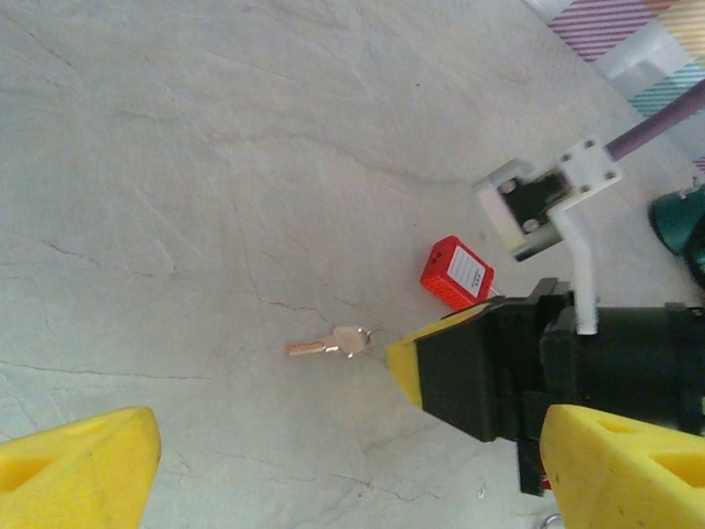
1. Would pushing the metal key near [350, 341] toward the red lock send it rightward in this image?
Yes.
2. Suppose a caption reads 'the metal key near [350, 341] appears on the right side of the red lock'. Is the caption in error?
Yes.
